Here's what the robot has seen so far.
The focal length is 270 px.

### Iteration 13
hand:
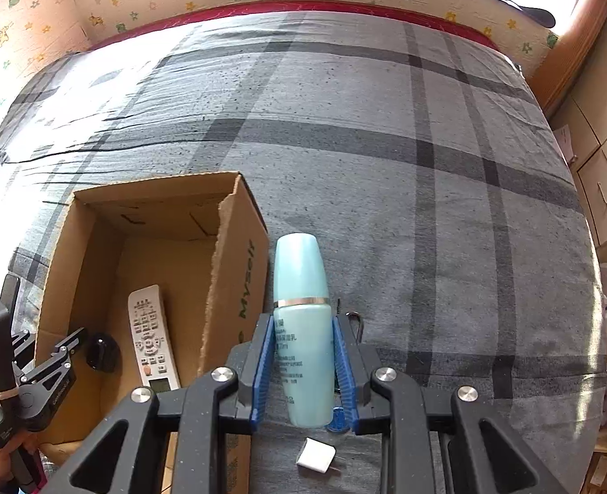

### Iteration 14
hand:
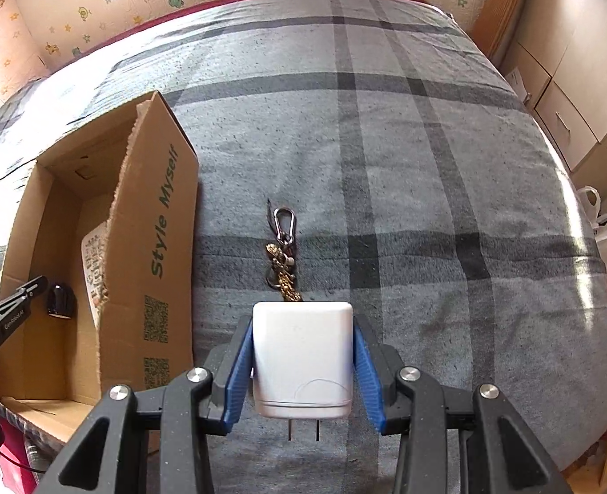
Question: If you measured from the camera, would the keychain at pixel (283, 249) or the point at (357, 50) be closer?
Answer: the keychain at pixel (283, 249)

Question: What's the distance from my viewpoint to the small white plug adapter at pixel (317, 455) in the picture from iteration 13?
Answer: 197mm

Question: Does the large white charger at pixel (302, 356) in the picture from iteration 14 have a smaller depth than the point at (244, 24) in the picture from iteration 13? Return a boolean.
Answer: true

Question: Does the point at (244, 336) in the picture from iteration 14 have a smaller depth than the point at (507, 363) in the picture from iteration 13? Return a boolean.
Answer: true

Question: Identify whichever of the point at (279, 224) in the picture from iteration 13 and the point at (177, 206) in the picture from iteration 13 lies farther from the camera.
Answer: the point at (279, 224) in the picture from iteration 13

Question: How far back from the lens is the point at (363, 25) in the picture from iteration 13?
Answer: 522mm

